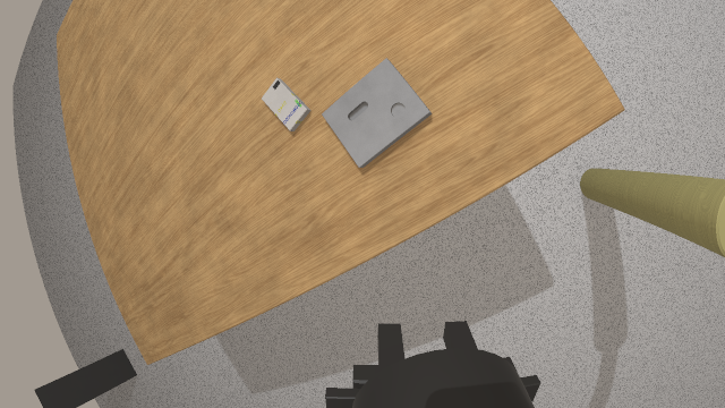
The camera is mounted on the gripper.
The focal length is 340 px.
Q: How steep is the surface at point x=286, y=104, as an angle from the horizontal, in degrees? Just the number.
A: 0
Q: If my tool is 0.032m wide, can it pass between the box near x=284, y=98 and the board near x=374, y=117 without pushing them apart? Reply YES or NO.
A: NO
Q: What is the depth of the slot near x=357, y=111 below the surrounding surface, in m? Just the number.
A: 0.006
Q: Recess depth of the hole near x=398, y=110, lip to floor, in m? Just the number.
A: 0.003
